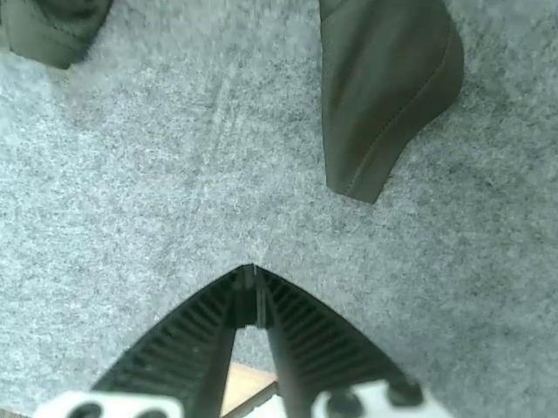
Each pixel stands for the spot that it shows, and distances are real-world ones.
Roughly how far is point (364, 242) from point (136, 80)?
0.150 m

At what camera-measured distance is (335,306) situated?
0.777ft

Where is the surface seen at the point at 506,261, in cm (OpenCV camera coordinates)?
(13.4, 3.0, 23.1)

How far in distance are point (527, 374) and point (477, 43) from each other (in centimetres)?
20.8

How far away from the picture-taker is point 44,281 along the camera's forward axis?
0.232 metres

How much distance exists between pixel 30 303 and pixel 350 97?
0.218m

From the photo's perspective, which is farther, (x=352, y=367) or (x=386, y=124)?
(x=386, y=124)

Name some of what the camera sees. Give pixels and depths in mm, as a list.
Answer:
- rumpled olive cloth shirt (384, 97): 184 mm

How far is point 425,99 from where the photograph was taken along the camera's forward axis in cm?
18.6

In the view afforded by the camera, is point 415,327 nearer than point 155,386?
No

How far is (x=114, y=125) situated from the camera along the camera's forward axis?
206 millimetres

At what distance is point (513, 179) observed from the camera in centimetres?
21.7

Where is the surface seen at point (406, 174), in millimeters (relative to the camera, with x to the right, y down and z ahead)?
(71, -19, 215)

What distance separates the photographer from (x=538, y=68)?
0.199 m

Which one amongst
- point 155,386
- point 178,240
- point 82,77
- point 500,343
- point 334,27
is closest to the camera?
point 155,386

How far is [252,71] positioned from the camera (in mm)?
199

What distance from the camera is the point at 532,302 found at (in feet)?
0.785

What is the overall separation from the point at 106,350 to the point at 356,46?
0.225 m
